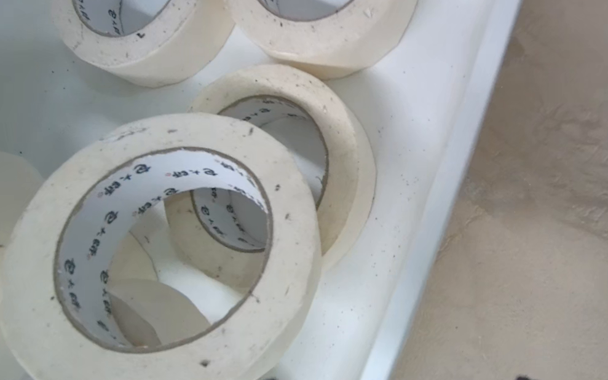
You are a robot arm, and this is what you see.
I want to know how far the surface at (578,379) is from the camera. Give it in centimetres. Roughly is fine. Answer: 20 centimetres
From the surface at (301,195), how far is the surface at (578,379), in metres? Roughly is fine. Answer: 0.17 metres
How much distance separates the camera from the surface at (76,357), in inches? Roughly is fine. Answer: 7 inches
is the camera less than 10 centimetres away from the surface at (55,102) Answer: no
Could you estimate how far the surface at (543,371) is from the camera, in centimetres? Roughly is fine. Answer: 20 centimetres
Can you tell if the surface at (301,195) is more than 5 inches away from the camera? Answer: yes
